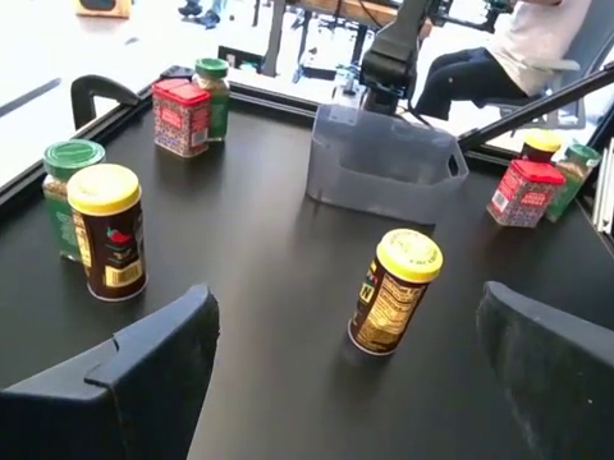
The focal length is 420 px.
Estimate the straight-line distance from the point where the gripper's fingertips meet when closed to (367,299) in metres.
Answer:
0.28

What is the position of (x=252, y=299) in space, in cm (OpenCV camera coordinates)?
(-5.8, 7.5, 44.6)

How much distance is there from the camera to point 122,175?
35.1cm

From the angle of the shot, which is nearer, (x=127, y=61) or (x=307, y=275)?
(x=307, y=275)

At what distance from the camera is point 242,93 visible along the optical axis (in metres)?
0.87

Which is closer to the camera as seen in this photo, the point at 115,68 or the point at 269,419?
the point at 269,419

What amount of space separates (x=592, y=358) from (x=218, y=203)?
1.780ft

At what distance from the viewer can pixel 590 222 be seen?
0.73 metres

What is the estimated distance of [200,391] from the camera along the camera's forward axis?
91mm

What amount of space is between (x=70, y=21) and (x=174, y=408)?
445.3cm

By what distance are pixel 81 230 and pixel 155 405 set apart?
1.089ft

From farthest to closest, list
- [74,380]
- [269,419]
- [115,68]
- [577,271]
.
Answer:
[115,68] > [577,271] > [269,419] > [74,380]

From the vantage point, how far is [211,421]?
0.33 m

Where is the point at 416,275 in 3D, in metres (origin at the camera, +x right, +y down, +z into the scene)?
(0.085, 0.036, 0.323)

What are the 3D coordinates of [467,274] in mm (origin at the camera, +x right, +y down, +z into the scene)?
(212, 59, 545)

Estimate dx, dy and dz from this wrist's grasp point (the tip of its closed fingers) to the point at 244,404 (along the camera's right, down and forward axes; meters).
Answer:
(-0.063, 0.126, 0.237)

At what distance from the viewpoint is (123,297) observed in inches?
16.22

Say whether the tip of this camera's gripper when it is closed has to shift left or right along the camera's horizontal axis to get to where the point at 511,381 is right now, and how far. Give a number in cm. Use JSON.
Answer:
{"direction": "right", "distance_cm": 3.5}

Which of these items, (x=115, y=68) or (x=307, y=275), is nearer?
(x=307, y=275)

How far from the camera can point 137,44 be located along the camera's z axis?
3.42m

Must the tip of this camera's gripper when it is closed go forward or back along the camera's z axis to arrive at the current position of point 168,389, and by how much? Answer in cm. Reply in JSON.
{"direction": "back", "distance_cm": 3.3}

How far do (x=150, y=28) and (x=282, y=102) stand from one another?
356.6 cm

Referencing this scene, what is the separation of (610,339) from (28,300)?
458 millimetres

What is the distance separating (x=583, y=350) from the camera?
70 mm

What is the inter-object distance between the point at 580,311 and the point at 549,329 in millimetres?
543

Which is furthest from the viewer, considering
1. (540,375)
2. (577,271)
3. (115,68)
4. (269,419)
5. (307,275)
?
(115,68)

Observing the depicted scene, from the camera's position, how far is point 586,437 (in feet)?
0.23
